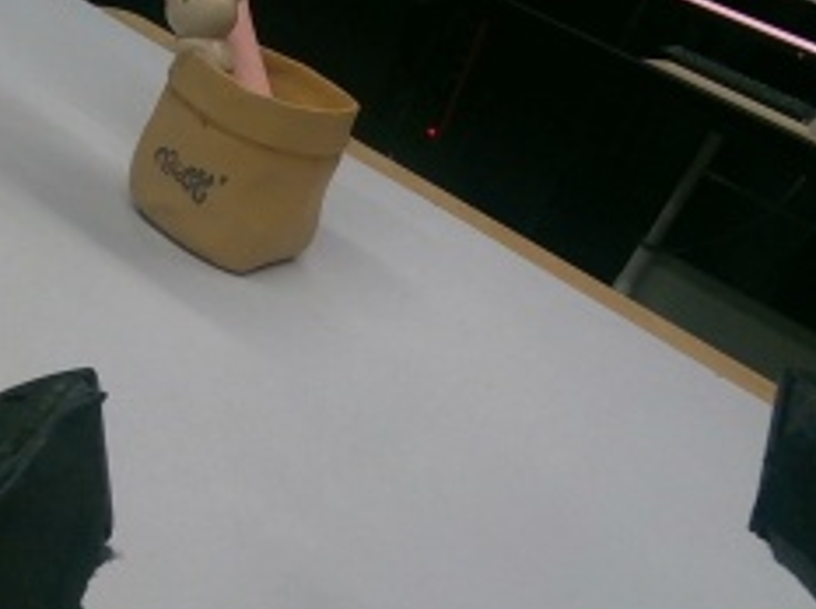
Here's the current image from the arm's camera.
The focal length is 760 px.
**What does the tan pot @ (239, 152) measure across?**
Around 7.6 cm

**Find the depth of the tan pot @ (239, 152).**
Around 29.6 cm

